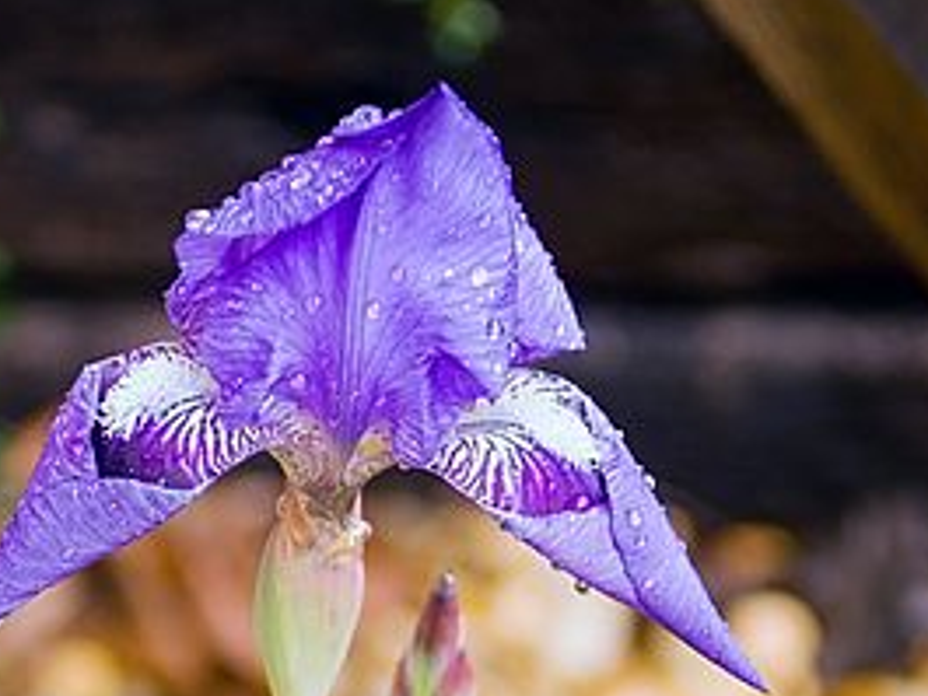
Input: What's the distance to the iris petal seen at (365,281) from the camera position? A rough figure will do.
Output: About 526 mm
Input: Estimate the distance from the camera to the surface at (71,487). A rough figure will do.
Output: About 535 mm
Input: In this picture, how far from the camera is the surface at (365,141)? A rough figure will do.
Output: About 525 mm
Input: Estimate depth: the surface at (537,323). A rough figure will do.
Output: About 539 mm
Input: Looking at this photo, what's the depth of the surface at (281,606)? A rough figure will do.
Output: About 559 mm
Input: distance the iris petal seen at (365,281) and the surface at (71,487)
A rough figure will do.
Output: About 43 mm
